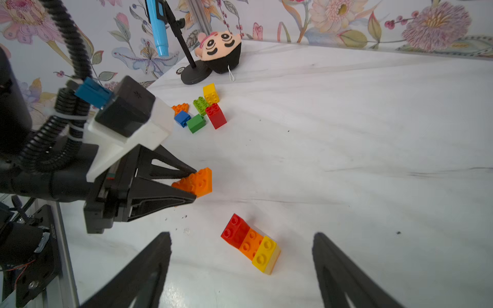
Is the gripper to the left or right of the orange brick at column 252, row 241 in the image?
left
Do the gripper's fingertips sit within 5 cm of the small yellow lego brick at column 267, row 253, measured in a straight line? Answer yes or no.
no
Would the fingertips move past the orange brick at column 252, row 241 with the gripper advancing 4 cm? Answer yes or no.
no
